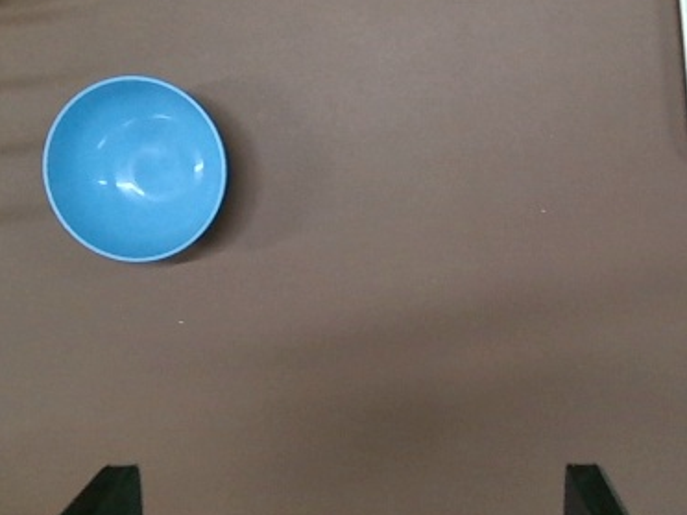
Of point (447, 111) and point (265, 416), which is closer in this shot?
point (447, 111)

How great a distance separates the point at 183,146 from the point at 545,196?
0.28 metres

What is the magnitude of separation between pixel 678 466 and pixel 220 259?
40.2 cm

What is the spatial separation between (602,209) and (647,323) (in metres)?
0.10

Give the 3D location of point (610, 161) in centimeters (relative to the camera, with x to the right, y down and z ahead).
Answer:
(20.7, -7.4, 53.6)

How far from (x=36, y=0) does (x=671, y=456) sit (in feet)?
2.04

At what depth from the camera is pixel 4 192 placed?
59.5 cm

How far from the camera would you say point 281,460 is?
23.56 inches

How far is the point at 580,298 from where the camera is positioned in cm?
55.3

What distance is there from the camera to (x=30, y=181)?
0.59 metres

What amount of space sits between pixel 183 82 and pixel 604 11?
0.33 meters

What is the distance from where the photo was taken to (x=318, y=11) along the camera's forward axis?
1.793 feet

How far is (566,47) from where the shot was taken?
0.53 meters

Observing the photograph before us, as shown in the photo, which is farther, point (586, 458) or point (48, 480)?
point (48, 480)

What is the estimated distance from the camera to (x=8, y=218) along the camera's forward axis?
0.60 meters

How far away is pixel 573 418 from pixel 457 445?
96 mm

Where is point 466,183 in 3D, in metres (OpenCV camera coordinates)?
(0.096, -0.058, 0.551)

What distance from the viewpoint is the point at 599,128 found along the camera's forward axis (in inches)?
21.02

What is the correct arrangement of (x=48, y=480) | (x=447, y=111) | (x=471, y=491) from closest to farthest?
(x=447, y=111) < (x=471, y=491) < (x=48, y=480)

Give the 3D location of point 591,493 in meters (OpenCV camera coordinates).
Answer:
(0.046, 0.044, 0.133)

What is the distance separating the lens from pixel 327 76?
1.813 ft

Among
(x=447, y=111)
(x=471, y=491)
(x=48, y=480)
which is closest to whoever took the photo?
(x=447, y=111)

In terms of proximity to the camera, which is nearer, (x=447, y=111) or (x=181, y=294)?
(x=447, y=111)
